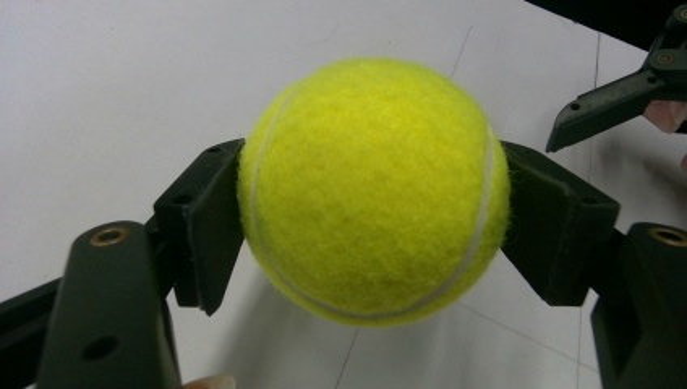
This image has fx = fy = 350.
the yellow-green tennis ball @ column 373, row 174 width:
3 inches
